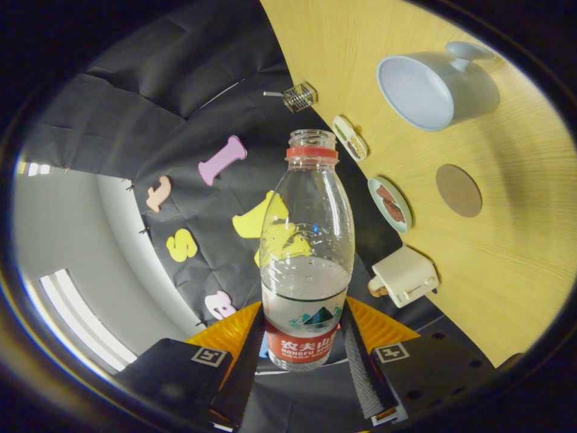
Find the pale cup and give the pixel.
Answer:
(436, 87)

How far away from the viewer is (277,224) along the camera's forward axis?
0.099 metres

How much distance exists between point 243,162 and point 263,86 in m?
0.500

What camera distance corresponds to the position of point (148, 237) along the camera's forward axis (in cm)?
124.3

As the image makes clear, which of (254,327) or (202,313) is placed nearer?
(254,327)

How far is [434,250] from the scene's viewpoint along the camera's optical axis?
399mm

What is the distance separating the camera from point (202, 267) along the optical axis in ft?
3.492

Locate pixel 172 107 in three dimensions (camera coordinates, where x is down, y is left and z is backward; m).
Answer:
(-0.727, 0.681, -0.815)

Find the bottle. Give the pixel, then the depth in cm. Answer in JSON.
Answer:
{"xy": [306, 252], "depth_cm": 9.4}

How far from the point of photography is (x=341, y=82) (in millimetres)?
337

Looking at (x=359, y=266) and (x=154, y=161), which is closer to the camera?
(x=359, y=266)

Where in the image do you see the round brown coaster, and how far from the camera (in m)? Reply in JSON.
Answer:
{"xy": [458, 190], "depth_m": 0.212}

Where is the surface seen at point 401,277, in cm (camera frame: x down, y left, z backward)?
(18.0, -29.2, -42.8)

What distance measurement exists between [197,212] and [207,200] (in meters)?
0.109

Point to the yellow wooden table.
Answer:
(511, 252)

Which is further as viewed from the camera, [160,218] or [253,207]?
[160,218]

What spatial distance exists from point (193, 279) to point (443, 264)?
1297mm

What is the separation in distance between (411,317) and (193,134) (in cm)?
160.8

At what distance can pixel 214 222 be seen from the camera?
985mm

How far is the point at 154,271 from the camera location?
138.3 cm

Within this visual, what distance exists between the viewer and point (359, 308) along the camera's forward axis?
109 mm
